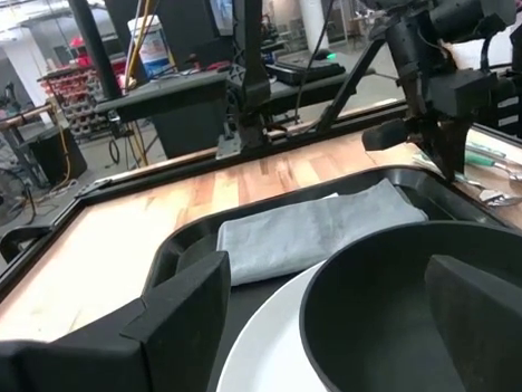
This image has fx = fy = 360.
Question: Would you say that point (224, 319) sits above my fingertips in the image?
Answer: No.

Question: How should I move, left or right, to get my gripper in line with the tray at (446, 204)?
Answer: It's right for the tray at (446, 204).

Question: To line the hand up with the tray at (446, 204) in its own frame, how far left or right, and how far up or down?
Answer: It's 16.5 cm to the right and 8.9 cm down.

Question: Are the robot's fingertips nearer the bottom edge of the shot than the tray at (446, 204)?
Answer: Yes.

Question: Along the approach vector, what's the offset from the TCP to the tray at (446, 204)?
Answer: Around 29.9 cm to go.

